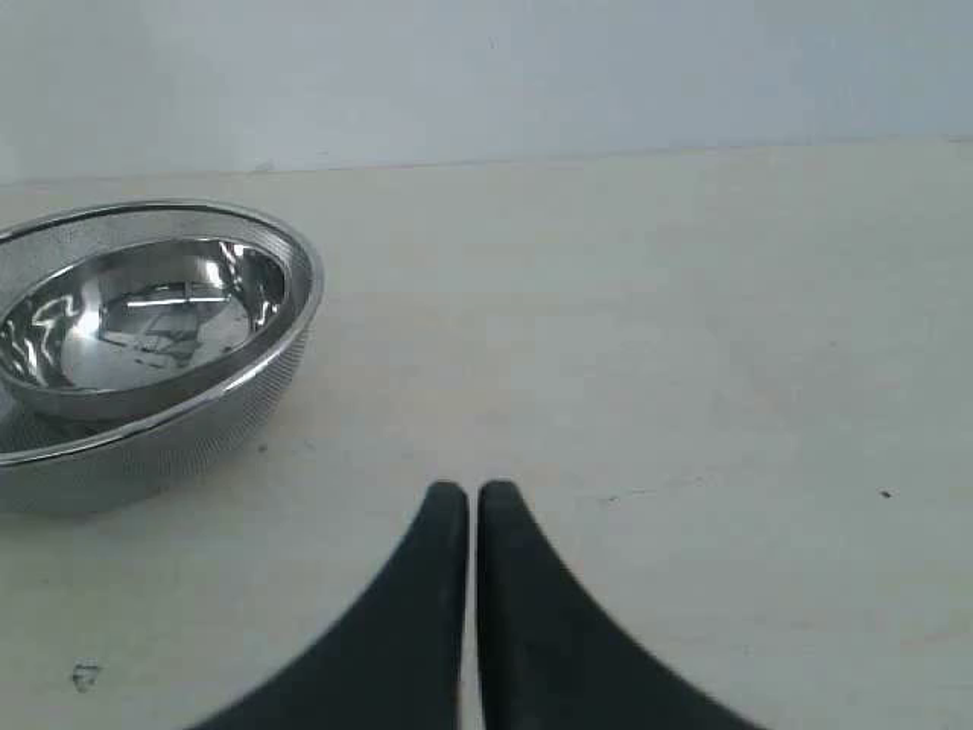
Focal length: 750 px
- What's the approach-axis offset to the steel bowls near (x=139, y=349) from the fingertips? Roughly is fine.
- About 27 centimetres
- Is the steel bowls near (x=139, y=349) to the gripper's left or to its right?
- Left
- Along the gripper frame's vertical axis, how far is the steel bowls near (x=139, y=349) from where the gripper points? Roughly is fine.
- 8 centimetres down
